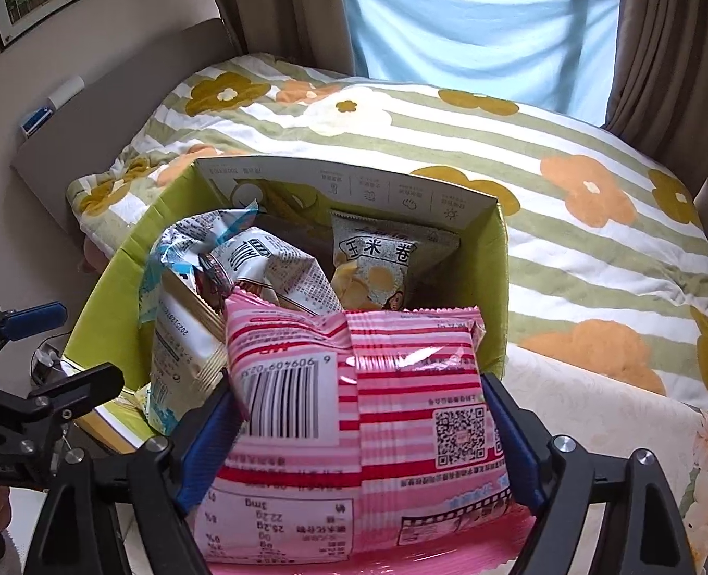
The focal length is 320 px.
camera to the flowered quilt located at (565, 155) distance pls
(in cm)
The range from the camera to the flowered quilt located at (565, 155) is 68.3 cm.

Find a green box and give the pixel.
(497, 270)

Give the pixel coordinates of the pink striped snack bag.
(357, 421)

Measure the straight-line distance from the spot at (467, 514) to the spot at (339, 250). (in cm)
The distance from the spot at (467, 514) to the spot at (339, 250) is 21.9 cm.

